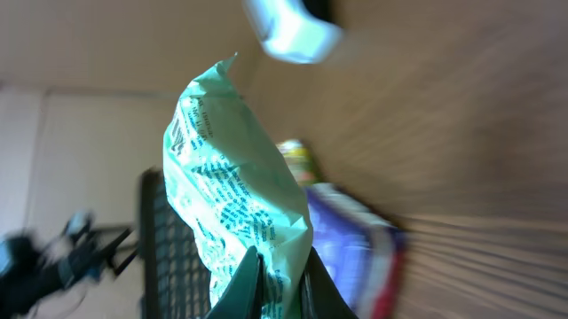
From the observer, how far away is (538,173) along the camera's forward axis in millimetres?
149

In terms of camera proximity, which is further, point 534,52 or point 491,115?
point 491,115

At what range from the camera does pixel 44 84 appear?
872 millimetres

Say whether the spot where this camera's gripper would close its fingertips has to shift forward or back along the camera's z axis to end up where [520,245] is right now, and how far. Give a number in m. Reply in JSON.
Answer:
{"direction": "forward", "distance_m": 0.062}

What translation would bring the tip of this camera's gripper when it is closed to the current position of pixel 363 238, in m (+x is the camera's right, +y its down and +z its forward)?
(0.067, 0.031, 0.138)

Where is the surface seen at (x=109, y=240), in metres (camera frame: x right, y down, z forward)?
(-0.312, 0.150, 0.519)

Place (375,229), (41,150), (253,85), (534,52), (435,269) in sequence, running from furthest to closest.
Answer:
(41,150)
(253,85)
(375,229)
(435,269)
(534,52)

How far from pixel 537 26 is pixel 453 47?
0.163 ft

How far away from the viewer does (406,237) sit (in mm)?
239

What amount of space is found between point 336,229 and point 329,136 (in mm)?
149

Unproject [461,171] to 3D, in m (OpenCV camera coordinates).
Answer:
(0.120, 0.009, 0.191)

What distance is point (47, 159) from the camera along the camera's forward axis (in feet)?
3.08

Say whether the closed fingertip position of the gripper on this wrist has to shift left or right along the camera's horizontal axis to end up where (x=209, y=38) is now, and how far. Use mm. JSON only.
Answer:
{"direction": "left", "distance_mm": 163}

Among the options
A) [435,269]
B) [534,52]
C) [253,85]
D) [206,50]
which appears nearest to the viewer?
[534,52]

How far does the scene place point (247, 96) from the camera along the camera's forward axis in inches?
32.92

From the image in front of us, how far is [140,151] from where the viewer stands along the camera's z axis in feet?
3.37

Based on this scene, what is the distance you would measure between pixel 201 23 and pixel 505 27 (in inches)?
22.19

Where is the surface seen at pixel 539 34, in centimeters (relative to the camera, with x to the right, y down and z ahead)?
(13.4, -6.5, 14.8)

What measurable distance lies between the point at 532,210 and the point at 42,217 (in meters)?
1.20

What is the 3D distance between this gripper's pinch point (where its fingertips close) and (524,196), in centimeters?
14.6

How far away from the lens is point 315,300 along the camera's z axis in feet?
0.20

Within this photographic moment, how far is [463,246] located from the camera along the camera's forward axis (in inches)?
7.46

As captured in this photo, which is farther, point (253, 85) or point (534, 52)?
point (253, 85)

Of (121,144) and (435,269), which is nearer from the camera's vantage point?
(435,269)

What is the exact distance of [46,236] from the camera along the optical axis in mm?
922

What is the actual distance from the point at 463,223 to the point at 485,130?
0.06 m

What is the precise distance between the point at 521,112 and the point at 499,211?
0.06 m
